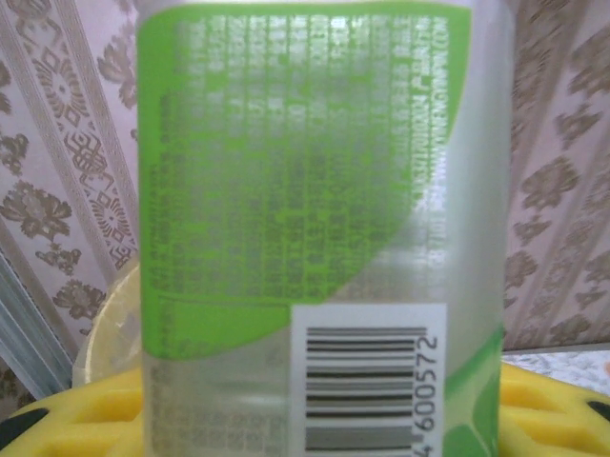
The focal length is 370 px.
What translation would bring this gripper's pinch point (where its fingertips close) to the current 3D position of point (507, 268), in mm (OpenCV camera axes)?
(268, 18, 406)

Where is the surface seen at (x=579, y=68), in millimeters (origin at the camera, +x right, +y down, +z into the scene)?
(258, -153, 349)

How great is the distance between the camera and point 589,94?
1.198 ft

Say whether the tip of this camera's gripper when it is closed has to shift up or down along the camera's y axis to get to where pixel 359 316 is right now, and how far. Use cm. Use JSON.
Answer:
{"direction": "up", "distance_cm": 2.3}

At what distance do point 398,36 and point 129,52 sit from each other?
12.94 inches

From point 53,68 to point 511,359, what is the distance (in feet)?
2.247

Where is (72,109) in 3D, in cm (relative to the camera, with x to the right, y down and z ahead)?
(-21.1, -10.7, 32.9)

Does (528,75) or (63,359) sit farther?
(63,359)

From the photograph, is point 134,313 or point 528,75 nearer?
point 134,313

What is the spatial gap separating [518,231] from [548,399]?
45.8 centimetres

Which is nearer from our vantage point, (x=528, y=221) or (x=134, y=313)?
(x=134, y=313)

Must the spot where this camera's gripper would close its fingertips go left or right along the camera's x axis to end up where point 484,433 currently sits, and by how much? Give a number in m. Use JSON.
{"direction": "right", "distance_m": 0.024}

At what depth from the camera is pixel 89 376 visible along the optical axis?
224 millimetres

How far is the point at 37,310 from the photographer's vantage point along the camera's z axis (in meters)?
0.458

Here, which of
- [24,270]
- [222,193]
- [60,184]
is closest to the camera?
[222,193]

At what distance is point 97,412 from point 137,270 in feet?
0.839

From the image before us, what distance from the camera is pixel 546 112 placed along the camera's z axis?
373mm

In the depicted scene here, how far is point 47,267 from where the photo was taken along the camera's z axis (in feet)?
1.400

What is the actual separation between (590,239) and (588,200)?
0.230 ft

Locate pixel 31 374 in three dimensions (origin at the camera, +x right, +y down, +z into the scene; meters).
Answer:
(-0.358, 0.189, 0.476)

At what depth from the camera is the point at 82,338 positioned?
502 millimetres

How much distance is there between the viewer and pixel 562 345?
0.609 meters

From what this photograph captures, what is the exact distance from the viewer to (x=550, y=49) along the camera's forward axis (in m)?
0.336

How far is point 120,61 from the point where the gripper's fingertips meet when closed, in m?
0.322

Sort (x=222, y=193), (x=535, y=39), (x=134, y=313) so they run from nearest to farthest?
(x=222, y=193) → (x=134, y=313) → (x=535, y=39)

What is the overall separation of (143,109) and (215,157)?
1.4cm

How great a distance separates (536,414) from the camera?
60 mm
